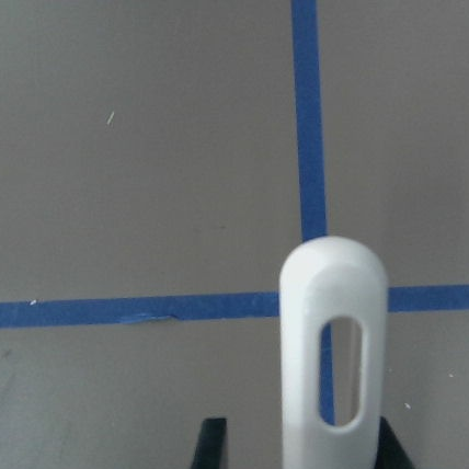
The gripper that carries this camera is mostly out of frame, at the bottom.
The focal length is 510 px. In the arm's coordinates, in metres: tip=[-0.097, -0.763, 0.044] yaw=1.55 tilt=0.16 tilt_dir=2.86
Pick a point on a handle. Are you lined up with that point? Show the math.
Handle: at (333, 278)
Where the gripper would land: (294, 447)
Offset right in the picture ≈ 0.014 m
Offset up in the picture ≈ 0.053 m
Picture right, in the arm's axes = (cos(yaw), sin(yaw)) = (cos(1.55), sin(1.55)) = (0.021, 1.000)
Picture up, in the arm's axes = (-sin(yaw), cos(yaw)) = (-1.000, 0.021)
Move = offset right · picture right + offset up · picture up = 0.014 · (0.021, 1.000) + 0.053 · (-1.000, 0.021) = (-0.053, 0.015) m
New position = tip + move = (-0.097, -0.763) + (-0.053, 0.015) = (-0.150, -0.748) m
Distance to move = √((-0.053)² + 0.015²) = 0.055 m
Lined up (within 0.02 m)? 0.055 ≥ 0.02, so no
